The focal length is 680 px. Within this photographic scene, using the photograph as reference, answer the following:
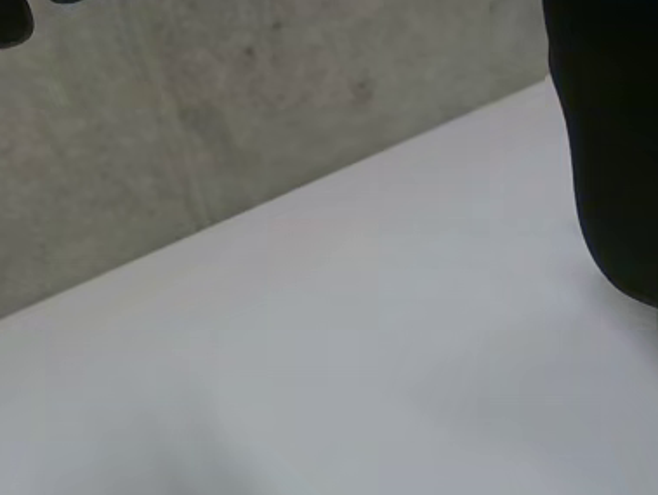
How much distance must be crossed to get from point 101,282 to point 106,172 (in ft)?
0.342

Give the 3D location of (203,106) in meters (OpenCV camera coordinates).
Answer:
(-0.124, -0.140, 0.661)

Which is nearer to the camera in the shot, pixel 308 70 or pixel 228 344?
pixel 228 344

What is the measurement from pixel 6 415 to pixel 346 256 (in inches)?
11.37

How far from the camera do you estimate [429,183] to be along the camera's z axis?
0.662 metres

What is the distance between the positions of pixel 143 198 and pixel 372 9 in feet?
1.042

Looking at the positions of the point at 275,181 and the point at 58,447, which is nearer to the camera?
the point at 58,447

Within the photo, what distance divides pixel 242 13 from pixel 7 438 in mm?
434

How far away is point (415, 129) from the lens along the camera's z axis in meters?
0.789

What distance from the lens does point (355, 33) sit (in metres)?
0.721

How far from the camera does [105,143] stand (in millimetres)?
623

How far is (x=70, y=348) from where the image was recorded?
54.8 cm

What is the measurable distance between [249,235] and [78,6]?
0.261 m

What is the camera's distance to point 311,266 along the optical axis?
22.49 inches

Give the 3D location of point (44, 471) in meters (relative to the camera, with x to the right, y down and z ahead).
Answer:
(-0.183, 0.144, 0.433)

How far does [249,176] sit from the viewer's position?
2.308ft

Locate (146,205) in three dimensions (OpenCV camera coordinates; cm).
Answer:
(-18.0, -4.1, 65.8)

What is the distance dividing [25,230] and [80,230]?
5.0cm

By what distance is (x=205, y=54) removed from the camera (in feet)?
2.126

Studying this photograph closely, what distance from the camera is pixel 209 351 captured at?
0.502 m
